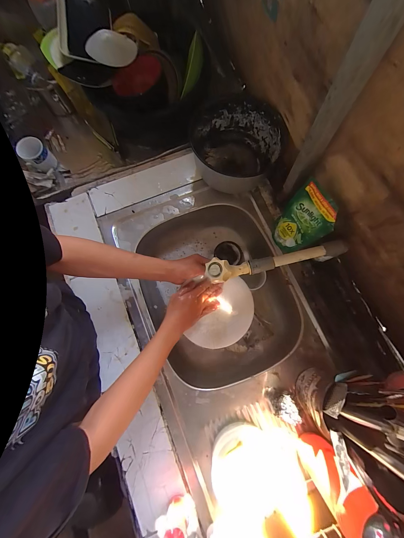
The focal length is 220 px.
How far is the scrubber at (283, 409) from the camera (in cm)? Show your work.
Opposite edges: (274, 387), (295, 427)
Actual span ≈ 10.1 cm
Span in pixels = √((295 - 274)² + (427 - 387)²) = 45 px
Depth = focal length · actual span / span in pixels = 220 · 10.1 / 45 = 49.4 cm
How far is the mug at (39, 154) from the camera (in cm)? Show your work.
Opposite edges: (21, 138), (49, 170)
Actual span ≈ 15.0 cm
Span in pixels = √((49 - 21)² + (170 - 138)²) = 43 px
Depth = focal length · actual span / span in pixels = 220 · 15.0 / 43 = 76.7 cm
